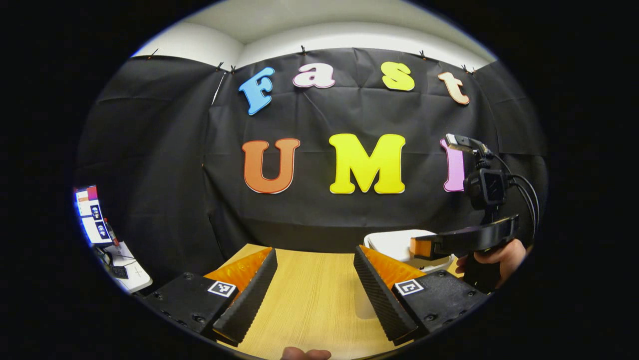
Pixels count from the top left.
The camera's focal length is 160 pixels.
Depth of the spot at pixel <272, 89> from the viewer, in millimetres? approx. 666 mm
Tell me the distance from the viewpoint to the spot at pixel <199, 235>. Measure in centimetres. approx. 60.3 cm
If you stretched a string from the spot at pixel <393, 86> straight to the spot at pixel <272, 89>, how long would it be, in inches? approx. 24.1 in
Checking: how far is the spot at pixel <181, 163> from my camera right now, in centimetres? approx. 55.1 cm
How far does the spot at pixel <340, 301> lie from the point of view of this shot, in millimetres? approx. 370 mm
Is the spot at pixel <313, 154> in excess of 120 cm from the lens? nope
